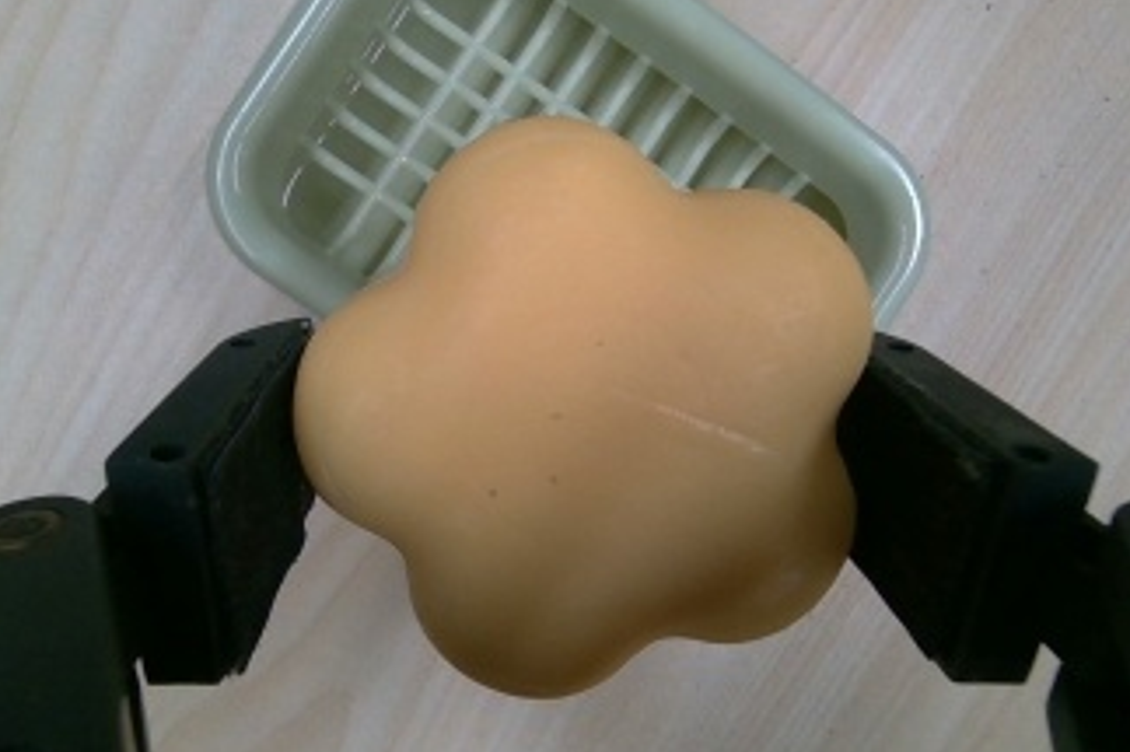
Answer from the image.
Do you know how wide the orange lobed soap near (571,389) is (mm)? 65 millimetres
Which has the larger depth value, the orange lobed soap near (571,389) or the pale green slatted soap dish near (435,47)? The pale green slatted soap dish
